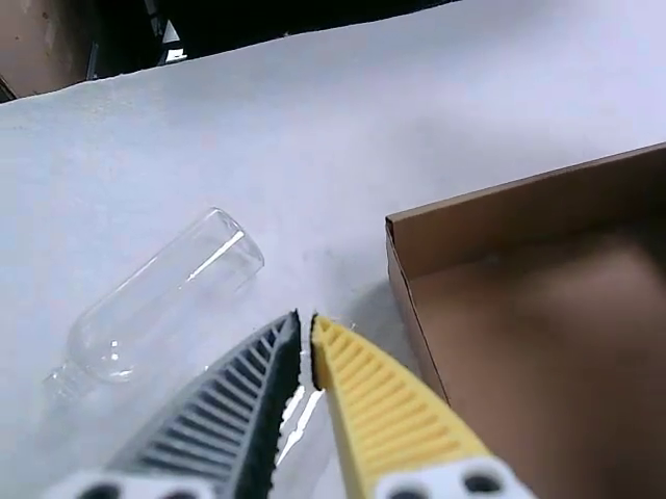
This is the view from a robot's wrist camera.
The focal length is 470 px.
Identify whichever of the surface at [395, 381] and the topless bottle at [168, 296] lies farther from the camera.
topless bottle at [168, 296]
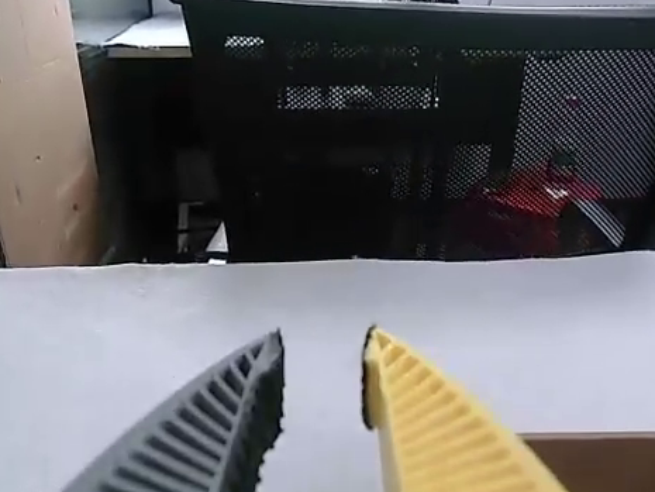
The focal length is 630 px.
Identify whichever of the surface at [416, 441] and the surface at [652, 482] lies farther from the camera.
surface at [652, 482]
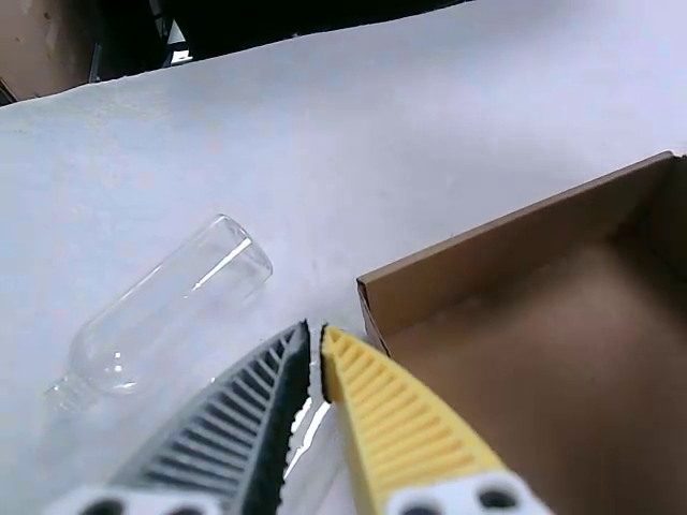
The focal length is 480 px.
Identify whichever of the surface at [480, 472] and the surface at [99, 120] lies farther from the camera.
surface at [99, 120]
